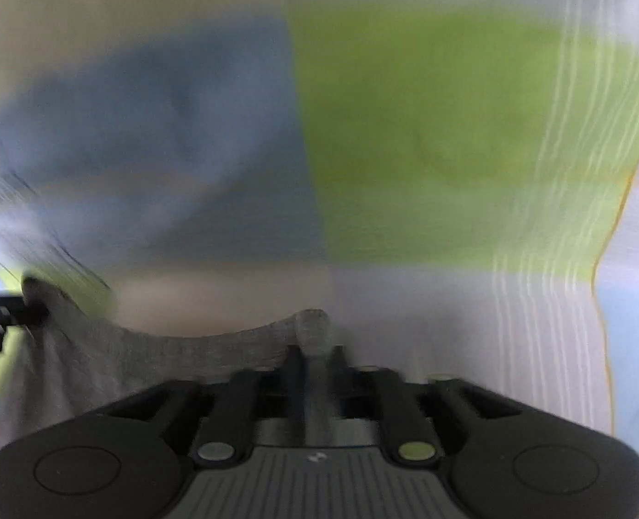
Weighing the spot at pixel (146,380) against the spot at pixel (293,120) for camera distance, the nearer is the spot at pixel (293,120).
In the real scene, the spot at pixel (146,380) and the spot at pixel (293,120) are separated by 15.9 centimetres, point to point.
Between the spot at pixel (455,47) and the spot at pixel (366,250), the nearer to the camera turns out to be the spot at pixel (455,47).
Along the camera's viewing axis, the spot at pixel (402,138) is 14.2 centimetres out.
